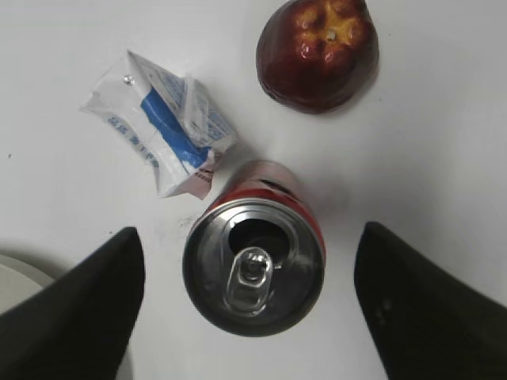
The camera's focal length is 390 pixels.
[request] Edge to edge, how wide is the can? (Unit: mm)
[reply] 54
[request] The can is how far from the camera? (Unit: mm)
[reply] 146
